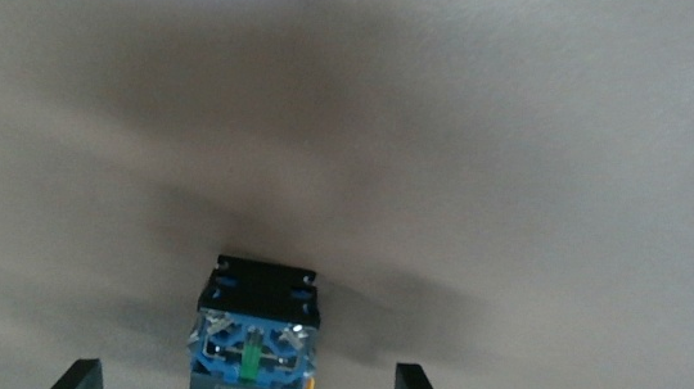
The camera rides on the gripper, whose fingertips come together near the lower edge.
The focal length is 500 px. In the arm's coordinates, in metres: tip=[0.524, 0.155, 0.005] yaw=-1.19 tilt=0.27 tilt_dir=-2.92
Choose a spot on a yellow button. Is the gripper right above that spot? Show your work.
Yellow button: pixel (247, 378)
Spot straight below the gripper: (253, 374)
Offset right in the image ≈ 0.000 m
Offset up in the image ≈ 0.014 m
Image right, in the arm's axes = (cos(yaw), sin(yaw)) = (cos(-1.19), sin(-1.19)) = (0.372, -0.928)
Image up, in the arm's axes = (-sin(yaw), cos(yaw)) = (0.928, 0.372)
Move = offset right · image right + offset up · image up = 0.000 · (0.372, -0.928) + 0.014 · (0.928, 0.372) = (0.013, 0.005) m
Target = tip + move = (0.524, 0.155) + (0.013, 0.005) = (0.537, 0.160) m
Length of the move = √(0.013² + 0.005²) = 0.014 m
Lined up (within 0.02 m)? 0.014 < 0.02, so yes
